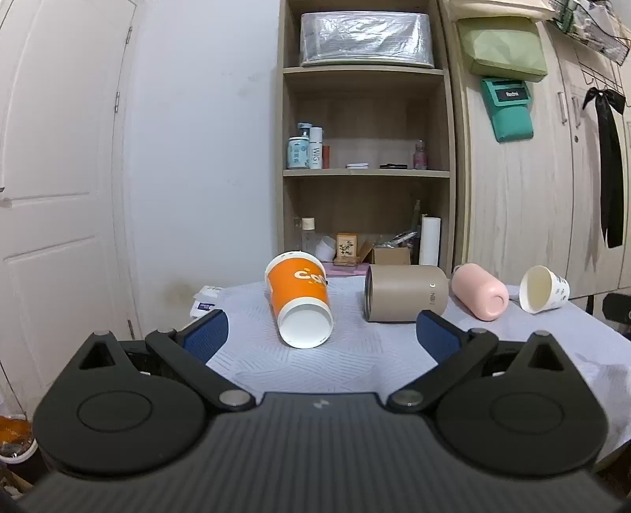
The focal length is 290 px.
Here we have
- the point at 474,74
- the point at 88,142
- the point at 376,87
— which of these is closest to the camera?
the point at 474,74

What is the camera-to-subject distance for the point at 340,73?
72.9 centimetres

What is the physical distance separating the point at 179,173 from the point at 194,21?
772 millimetres

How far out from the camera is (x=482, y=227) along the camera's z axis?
0.676 metres

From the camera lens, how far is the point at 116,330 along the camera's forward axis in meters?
1.108

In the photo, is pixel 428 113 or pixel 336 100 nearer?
pixel 428 113

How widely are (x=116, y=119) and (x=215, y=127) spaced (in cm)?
52.5

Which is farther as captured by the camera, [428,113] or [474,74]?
[428,113]

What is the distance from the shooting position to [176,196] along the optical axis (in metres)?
1.180

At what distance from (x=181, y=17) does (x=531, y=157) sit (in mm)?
1594

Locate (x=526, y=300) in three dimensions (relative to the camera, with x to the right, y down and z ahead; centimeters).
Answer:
(32.6, 9.0, 37.3)

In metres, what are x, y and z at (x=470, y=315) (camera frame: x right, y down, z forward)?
(0.212, 0.102, 0.365)

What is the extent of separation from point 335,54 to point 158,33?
1.080 m

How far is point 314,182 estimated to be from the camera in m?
1.022

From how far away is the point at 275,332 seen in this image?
344 millimetres

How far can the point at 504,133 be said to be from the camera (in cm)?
60.8

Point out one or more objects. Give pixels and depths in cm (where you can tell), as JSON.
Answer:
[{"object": "white leaf-print paper cup", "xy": [543, 289], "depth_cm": 33.8}, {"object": "cloth-covered table", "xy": [299, 367], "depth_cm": 27.0}, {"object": "white door", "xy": [59, 178]}, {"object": "orange paper cup", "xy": [298, 298], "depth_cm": 30.8}, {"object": "tan cup", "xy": [406, 293], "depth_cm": 34.0}, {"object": "small packet", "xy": [204, 302]}]

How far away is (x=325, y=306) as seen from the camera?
1.006ft
